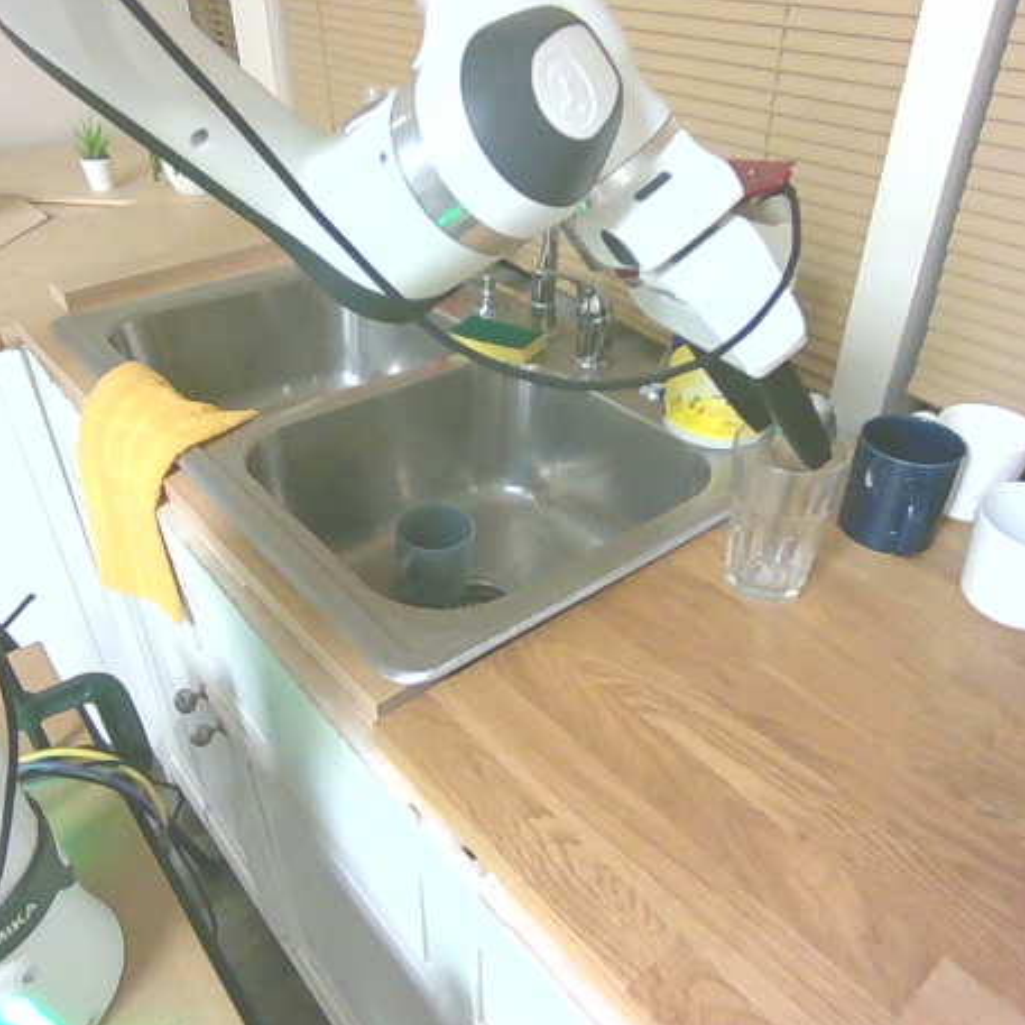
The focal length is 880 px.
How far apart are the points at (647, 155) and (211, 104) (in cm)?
21.7
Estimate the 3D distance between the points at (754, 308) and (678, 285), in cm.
4.0
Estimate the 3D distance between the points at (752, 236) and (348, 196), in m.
0.20
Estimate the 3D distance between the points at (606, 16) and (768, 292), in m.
0.16
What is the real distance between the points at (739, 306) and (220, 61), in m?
0.27
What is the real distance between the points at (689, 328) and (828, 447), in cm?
11.2
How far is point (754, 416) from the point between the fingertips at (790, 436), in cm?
4.1
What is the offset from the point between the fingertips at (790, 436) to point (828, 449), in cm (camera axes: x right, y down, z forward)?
0.8, 1.3, -4.5
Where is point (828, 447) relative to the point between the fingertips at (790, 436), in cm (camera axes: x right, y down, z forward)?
0.8, 1.2, -4.6
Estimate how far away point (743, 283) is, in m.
0.44
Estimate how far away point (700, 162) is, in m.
0.45
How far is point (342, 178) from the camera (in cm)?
42.9
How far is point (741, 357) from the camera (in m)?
0.46
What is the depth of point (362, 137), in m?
0.42
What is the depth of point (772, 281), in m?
0.44
